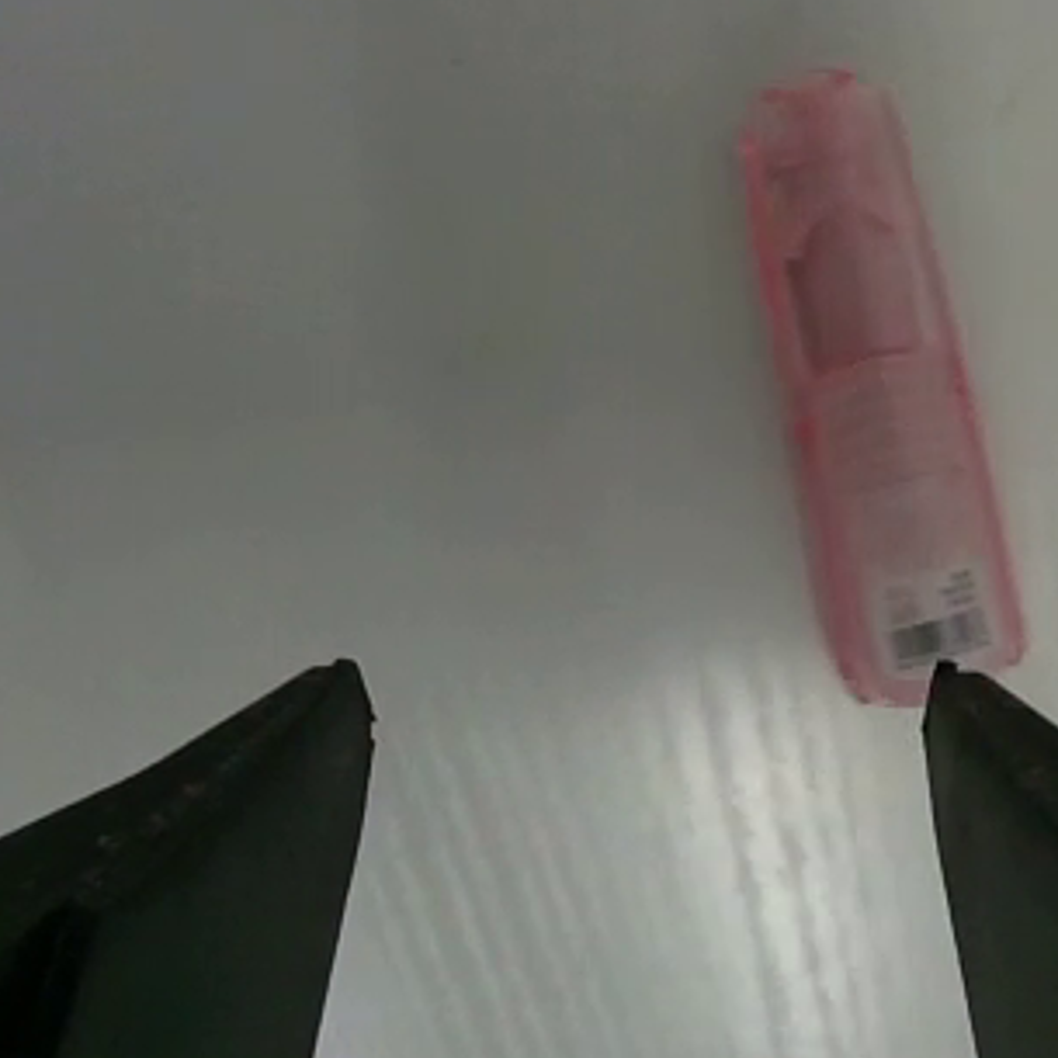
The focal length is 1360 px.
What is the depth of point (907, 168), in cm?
18.0
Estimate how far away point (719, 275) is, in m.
0.183
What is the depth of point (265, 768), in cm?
11.5
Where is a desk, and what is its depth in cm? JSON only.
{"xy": [102, 112], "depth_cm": 17.1}
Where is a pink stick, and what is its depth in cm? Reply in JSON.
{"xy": [872, 390], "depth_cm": 17.8}
